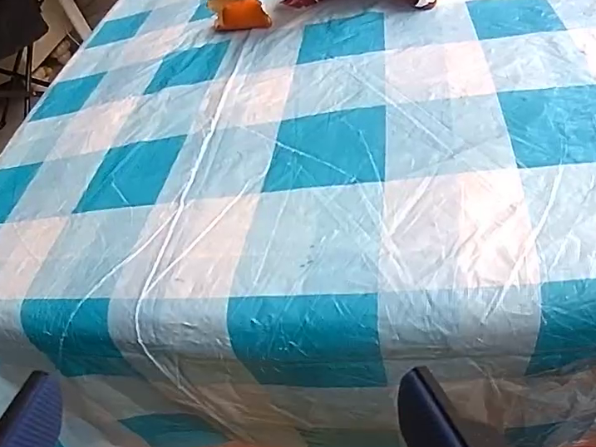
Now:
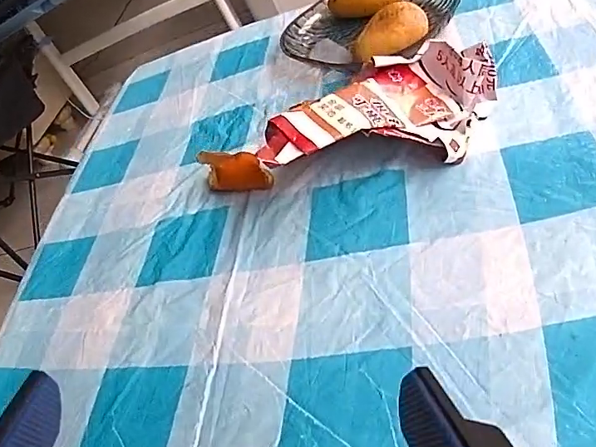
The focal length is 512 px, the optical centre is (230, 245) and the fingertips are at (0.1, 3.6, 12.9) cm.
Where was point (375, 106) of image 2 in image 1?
out of view
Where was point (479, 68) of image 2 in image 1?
out of view
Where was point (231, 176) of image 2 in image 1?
[235, 16]
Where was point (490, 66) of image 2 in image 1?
out of view
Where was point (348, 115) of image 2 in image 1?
out of view
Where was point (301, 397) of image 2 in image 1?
[288, 141]
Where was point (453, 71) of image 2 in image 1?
out of view
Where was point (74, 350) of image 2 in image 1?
[79, 143]
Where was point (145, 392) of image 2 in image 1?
[145, 157]
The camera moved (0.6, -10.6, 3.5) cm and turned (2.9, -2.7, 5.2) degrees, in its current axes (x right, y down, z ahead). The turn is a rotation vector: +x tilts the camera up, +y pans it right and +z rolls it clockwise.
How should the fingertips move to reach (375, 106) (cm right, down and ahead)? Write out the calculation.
In image 1: out of view, so can't triangulate
Depth by eye ≈ 26.0 cm
Right of the camera ≈ 7.8 cm
Down from the camera ≈ -7.5 cm
From the fingertips = (right, down, depth) − fingertips = (7.8, -7.5, 26.0) − (0.1, 3.6, 12.9) = (7.7, -11.1, 13.1) cm
Between the fingers? no
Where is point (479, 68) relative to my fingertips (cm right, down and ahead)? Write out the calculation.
In image 1: out of view, so can't triangulate
Depth by eye ≈ 24.2 cm
Right of the camera ≈ 13.5 cm
Down from the camera ≈ -9.6 cm
From the fingertips = (right, down, depth) − fingertips = (13.5, -9.6, 24.2) − (0.1, 3.6, 12.9) = (13.4, -13.2, 11.3) cm
Between the fingers? no
